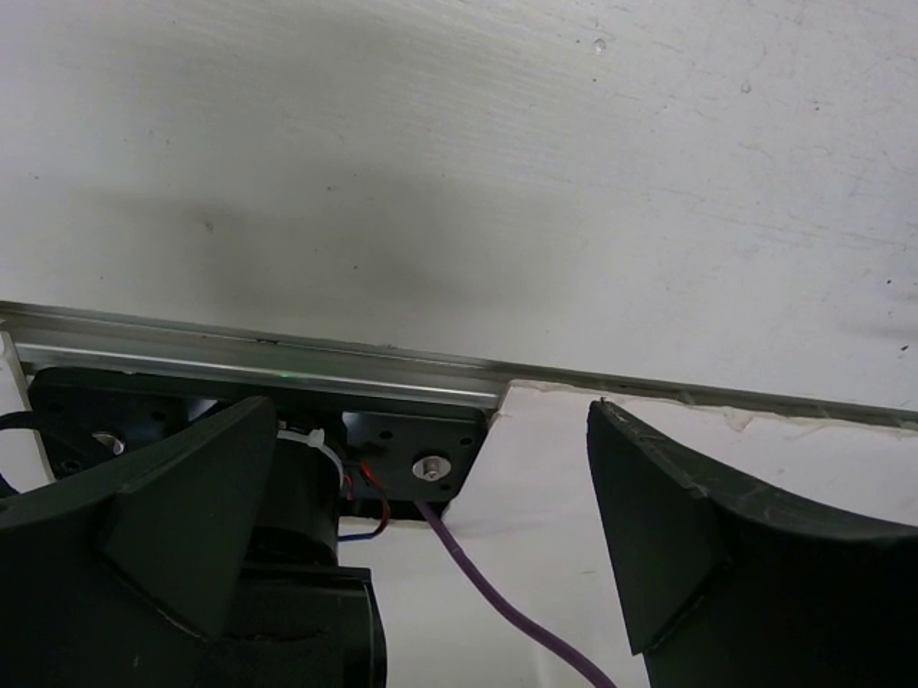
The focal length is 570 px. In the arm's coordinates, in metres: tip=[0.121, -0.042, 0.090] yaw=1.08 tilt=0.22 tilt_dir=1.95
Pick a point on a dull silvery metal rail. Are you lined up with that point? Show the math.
Dull silvery metal rail: at (49, 336)
Where the gripper would land: (404, 251)
Gap right in the image ≈ -0.142 m
Gap up in the image ≈ -0.029 m
Image right, in the arm's axes = (cos(yaw), sin(yaw)) = (cos(1.08), sin(1.08)) = (0.471, 0.882)
Image up, in the arm's axes = (-sin(yaw), cos(yaw)) = (-0.882, 0.471)
Move = gap right * image right + gap up * image up = -0.142 * (0.471, 0.882) + (-0.029) * (-0.882, 0.471) = (-0.041, -0.139) m
Goal = tip + move = (0.121, -0.042) + (-0.041, -0.139) = (0.080, -0.181) m
Distance to move = sqrt((-0.041)^2 + (-0.139)^2) = 0.145 m
Lined up (within 0.02 m)? 0.145 >= 0.02, so no
